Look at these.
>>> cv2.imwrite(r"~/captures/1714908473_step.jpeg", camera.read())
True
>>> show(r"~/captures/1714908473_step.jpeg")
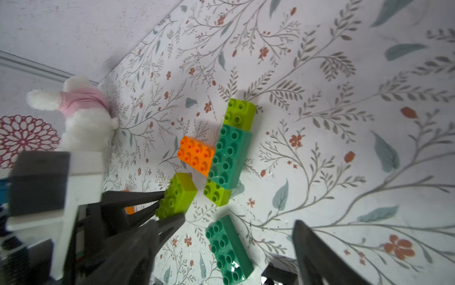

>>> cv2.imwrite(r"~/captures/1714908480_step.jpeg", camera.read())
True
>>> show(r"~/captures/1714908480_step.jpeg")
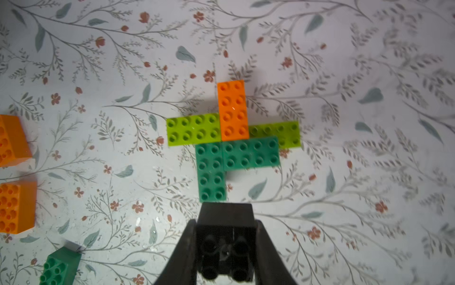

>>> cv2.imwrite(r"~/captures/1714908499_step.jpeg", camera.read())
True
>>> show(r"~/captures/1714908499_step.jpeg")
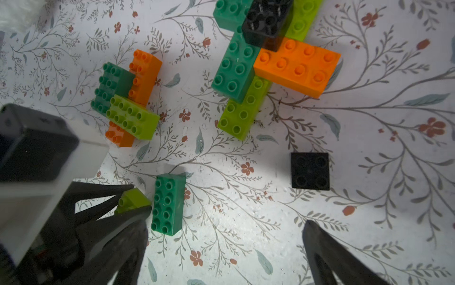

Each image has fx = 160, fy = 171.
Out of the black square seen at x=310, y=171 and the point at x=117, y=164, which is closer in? black square seen at x=310, y=171
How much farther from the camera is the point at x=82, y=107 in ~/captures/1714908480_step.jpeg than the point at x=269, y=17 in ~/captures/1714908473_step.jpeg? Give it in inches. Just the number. 1.3
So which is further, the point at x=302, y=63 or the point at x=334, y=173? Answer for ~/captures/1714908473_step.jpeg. point at x=302, y=63
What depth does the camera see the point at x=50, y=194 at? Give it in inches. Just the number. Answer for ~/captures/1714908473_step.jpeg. 4.1
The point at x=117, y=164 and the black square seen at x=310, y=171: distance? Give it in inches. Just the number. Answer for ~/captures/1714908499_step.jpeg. 10.6
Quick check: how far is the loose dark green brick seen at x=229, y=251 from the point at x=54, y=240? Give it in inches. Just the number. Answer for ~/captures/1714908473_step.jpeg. 6.4
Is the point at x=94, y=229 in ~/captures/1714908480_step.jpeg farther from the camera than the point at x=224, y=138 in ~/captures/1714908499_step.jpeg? Yep
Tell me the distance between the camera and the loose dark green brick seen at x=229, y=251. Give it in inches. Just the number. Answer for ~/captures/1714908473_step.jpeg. 7.5
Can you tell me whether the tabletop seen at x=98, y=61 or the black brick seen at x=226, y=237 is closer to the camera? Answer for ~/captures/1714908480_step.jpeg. black brick
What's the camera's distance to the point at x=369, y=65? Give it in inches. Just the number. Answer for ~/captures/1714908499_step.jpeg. 6.0
